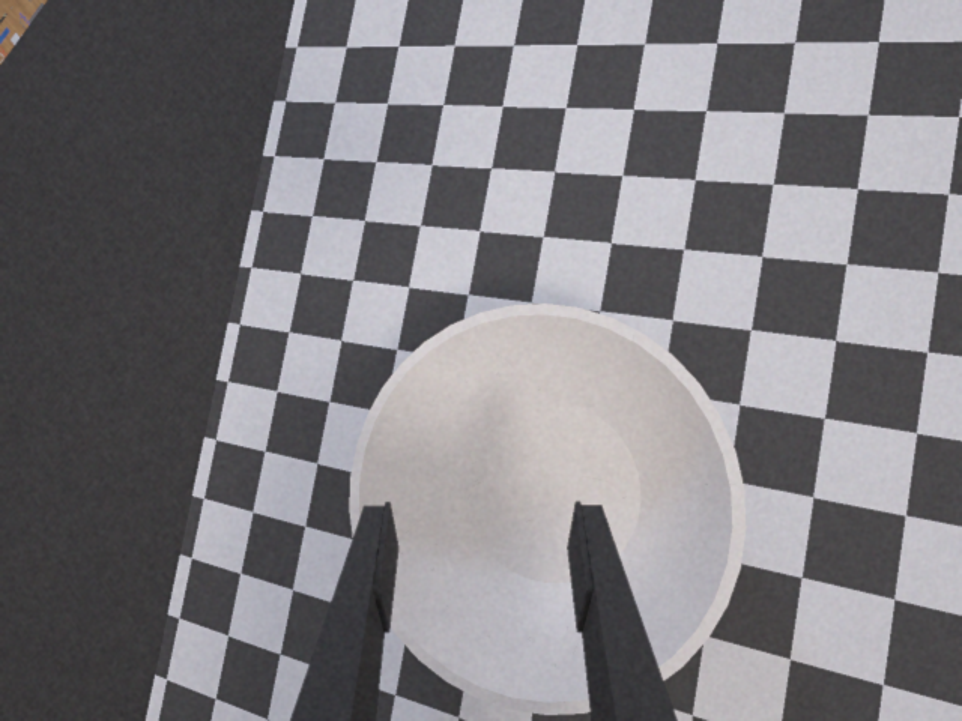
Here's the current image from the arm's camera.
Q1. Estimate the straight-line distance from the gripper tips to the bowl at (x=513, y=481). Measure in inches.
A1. I estimate 2.8 inches.

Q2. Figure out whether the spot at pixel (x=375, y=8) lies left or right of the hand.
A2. Left.

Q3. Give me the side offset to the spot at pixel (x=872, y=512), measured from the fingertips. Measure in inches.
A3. About 4.2 inches to the right.

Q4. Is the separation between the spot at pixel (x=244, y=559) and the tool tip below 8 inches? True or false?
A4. True.

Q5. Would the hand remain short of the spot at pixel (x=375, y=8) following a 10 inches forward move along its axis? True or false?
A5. False.

